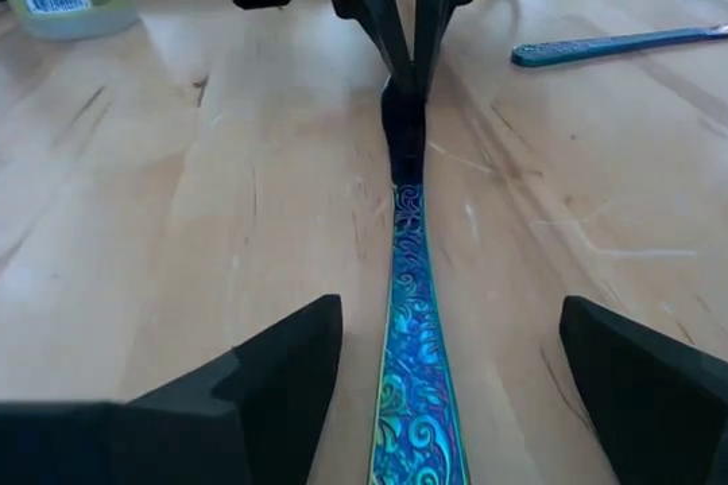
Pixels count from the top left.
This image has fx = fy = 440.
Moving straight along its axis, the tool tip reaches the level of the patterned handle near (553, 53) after 0.16 metres.
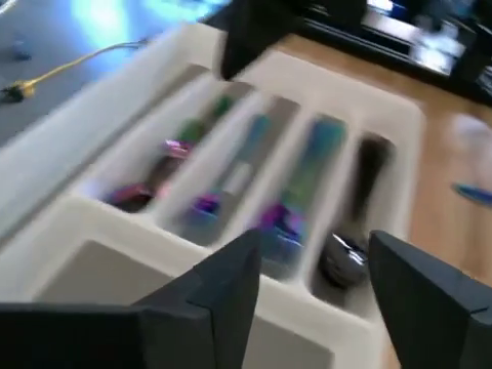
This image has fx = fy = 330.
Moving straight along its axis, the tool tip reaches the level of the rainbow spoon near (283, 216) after 0.17 metres.
